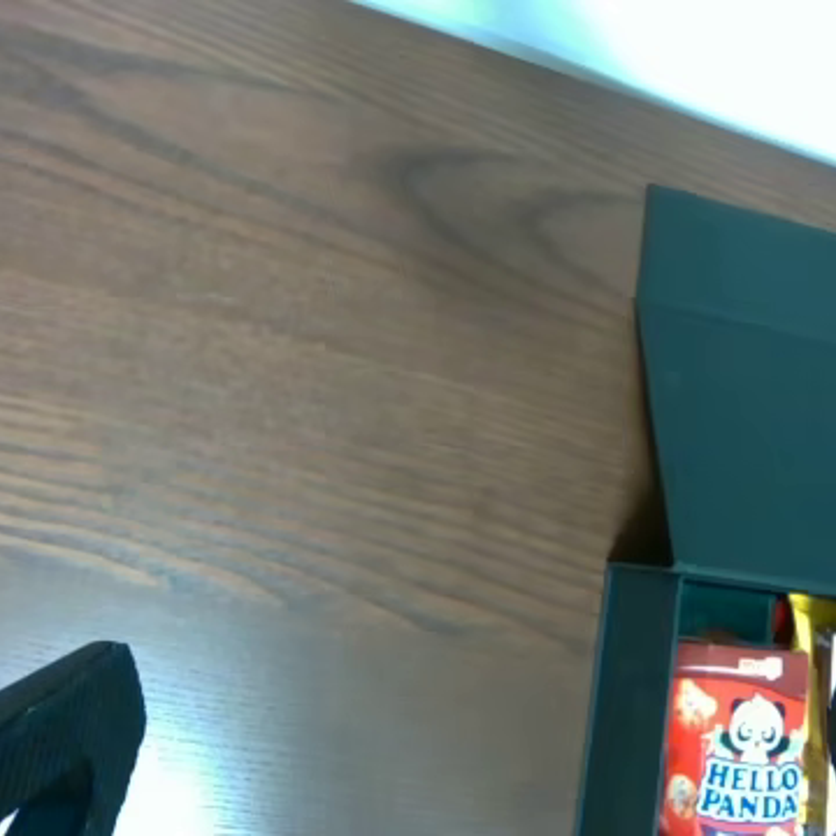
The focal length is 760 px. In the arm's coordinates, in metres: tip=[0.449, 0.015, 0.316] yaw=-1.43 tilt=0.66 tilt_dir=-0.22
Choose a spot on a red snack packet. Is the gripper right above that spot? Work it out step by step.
Red snack packet: at (734, 769)
Going straight down, the gripper lands at: (316, 572)
Gap right in the image ~ 0.191 m
Gap up in the image ~ -0.088 m
Image right, in the arm's axes = (cos(yaw), sin(yaw)) = (cos(-1.43), sin(-1.43)) = (0.140, -0.990)
Image up, in the arm's axes = (-sin(yaw), cos(yaw)) = (0.990, 0.140)
Move = gap right * image right + gap up * image up = 0.191 * (0.140, -0.990) + (-0.088) * (0.990, 0.140) = (-0.060, -0.201) m
New position = tip + move = (0.449, 0.015) + (-0.060, -0.201) = (0.389, -0.186) m
Length of the move = sqrt((-0.060)**2 + (-0.201)**2) = 0.210 m
Lined up (within 0.02 m)? 0.210 >= 0.02, so no
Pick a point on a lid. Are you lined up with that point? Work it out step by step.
Lid: at (811, 509)
Going straight down, the gripper lands at: (316, 572)
Gap right in the image ~ 0.262 m
Gap up in the image ~ 0.036 m
Image right, in the arm's axes = (cos(yaw), sin(yaw)) = (cos(-1.43), sin(-1.43)) = (0.140, -0.990)
Image up, in the arm's axes = (-sin(yaw), cos(yaw)) = (0.990, 0.140)
Move = gap right * image right + gap up * image up = 0.262 * (0.140, -0.990) + 0.036 * (0.990, 0.140) = (0.072, -0.254) m
New position = tip + move = (0.449, 0.015) + (0.072, -0.254) = (0.521, -0.239) m
Length of the move = sqrt(0.072**2 + (-0.254)**2) = 0.264 m
Lined up (within 0.02 m)? 0.264 >= 0.02, so no
